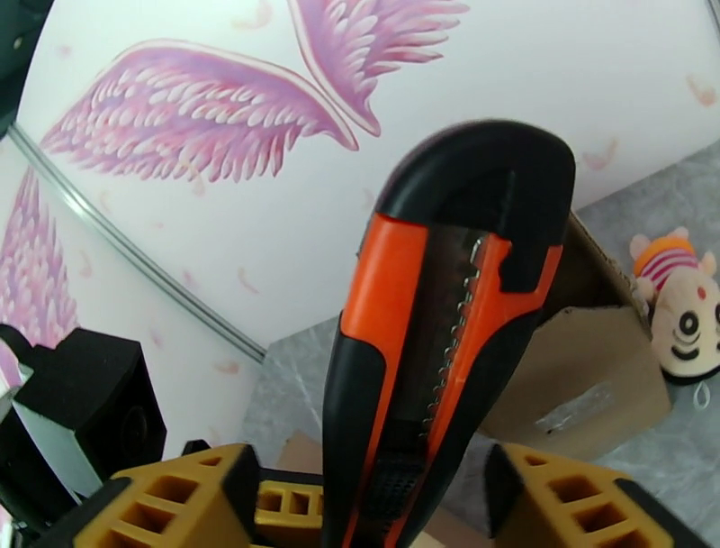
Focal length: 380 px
Is the knife at (433, 342) nearer to the point the photo was taken from than the point at (287, 96)?
(a) Yes (b) No
a
How far from the point at (623, 261) is the knife at (433, 342)?
(a) 467 millimeters (b) 229 millimeters (c) 954 millimeters (d) 112 millimeters
a
How much extra depth does the point at (239, 117) have over the point at (519, 260)?
(a) 215 millimeters (b) 462 millimeters
b
Where along the depth axis is the point at (623, 261), counting from the camera?
(a) 415 millimeters (b) 1199 millimeters (c) 2038 millimeters (d) 706 millimeters
a
Find the depth of the point at (283, 169).
(a) 586 millimeters (b) 329 millimeters
a
Between the point at (442, 432) and the point at (149, 260), how much farther out is the latter?
(a) 718 millimeters (b) 1437 millimeters
a
